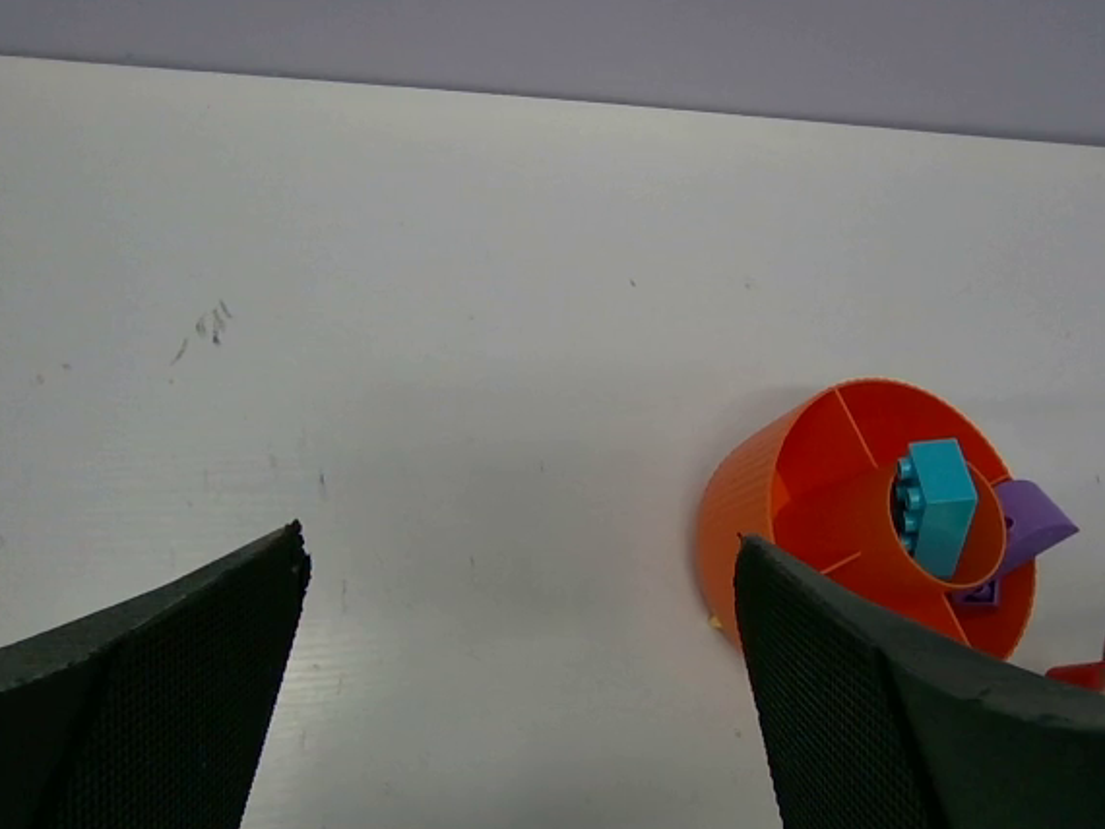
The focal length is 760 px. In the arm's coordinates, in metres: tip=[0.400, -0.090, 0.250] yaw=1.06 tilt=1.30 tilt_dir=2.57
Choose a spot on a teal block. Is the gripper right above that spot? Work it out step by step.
Teal block: pixel (941, 498)
Spot straight below the gripper: (414, 686)
Error right in the picture ≈ 0.187 m
Error up in the picture ≈ 0.063 m
Picture right, in the arm's axes = (cos(yaw), sin(yaw)) = (cos(1.06), sin(1.06)) = (0.489, 0.872)
Picture up, in the arm's axes = (-sin(yaw), cos(yaw)) = (-0.872, 0.489)
Move = error right * picture right + error up * picture up = 0.187 * (0.489, 0.872) + 0.063 * (-0.872, 0.489) = (0.037, 0.194) m
New position = tip + move = (0.400, -0.090) + (0.037, 0.194) = (0.437, 0.104) m
Distance to move = sqrt(0.037^2 + 0.194^2) = 0.197 m
Lined up (within 0.02 m)? 0.197 >= 0.02, so no
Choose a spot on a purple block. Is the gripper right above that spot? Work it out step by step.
Purple block: pixel (1034, 520)
Spot straight below the gripper: (414, 686)
Error right in the picture ≈ 0.266 m
Error up in the picture ≈ 0.072 m
Picture right, in the arm's axes = (cos(yaw), sin(yaw)) = (cos(1.06), sin(1.06)) = (0.489, 0.872)
Picture up, in the arm's axes = (-sin(yaw), cos(yaw)) = (-0.872, 0.489)
Move = error right * picture right + error up * picture up = 0.266 * (0.489, 0.872) + 0.072 * (-0.872, 0.489) = (0.067, 0.267) m
New position = tip + move = (0.400, -0.090) + (0.067, 0.267) = (0.467, 0.177) m
Distance to move = sqrt(0.067^2 + 0.267^2) = 0.275 m
Lined up (within 0.02 m)? 0.275 >= 0.02, so no
